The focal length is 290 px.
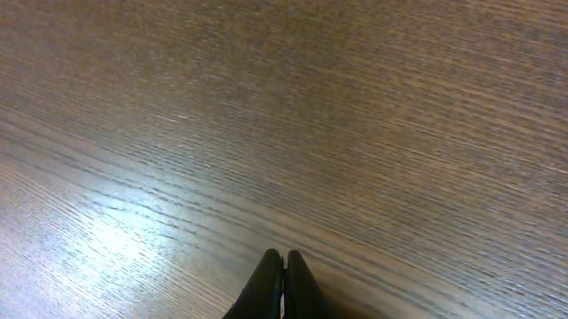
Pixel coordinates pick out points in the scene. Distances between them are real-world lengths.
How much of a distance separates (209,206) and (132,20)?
11.1 cm

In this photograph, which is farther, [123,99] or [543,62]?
[123,99]

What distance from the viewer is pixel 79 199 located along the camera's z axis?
0.569 ft

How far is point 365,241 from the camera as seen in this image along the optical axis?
124mm

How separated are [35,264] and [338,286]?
198mm

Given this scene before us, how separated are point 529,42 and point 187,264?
17.7 centimetres

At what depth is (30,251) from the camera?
0.619 feet

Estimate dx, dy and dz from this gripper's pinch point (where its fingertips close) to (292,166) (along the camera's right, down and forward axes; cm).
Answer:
(0.5, -3.1, 3.7)

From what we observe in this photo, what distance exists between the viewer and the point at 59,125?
17.7cm

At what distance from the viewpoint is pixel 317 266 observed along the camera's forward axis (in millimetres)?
130

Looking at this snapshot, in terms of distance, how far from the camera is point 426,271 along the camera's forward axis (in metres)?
0.117

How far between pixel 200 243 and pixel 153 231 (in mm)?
30

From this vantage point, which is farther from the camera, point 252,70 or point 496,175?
point 252,70

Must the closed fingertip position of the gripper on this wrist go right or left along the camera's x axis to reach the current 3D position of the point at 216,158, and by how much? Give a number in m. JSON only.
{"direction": "left", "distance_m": 0.032}

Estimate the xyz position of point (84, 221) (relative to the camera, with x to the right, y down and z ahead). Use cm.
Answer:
(-11.9, 3.9, 17.3)

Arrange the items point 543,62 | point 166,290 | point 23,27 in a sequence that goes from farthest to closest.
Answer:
point 23,27
point 166,290
point 543,62

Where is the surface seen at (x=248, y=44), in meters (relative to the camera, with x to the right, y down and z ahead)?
(-0.016, -0.054, 0.137)

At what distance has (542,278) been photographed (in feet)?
0.344

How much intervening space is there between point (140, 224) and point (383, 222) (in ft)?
0.421

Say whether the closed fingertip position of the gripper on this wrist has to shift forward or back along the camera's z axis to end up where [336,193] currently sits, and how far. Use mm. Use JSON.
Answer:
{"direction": "forward", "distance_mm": 32}

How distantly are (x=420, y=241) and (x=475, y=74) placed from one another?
2.71 inches

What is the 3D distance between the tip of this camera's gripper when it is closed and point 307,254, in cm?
4.0

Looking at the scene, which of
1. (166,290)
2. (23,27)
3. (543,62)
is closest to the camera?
(543,62)

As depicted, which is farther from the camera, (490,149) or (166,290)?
(166,290)

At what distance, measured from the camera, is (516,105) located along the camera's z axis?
10.5 centimetres

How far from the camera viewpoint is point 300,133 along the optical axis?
131mm

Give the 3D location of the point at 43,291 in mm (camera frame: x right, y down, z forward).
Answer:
(-155, 87, 186)
